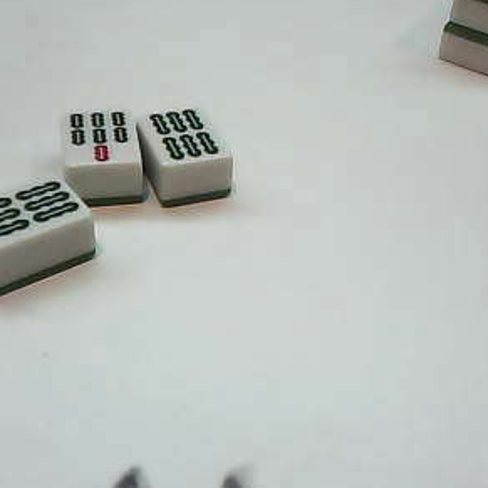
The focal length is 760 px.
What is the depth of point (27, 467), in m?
0.22
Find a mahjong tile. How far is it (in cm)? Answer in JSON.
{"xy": [22, 235], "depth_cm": 27.4}
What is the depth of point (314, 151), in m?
0.37
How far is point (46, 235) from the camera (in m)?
0.28
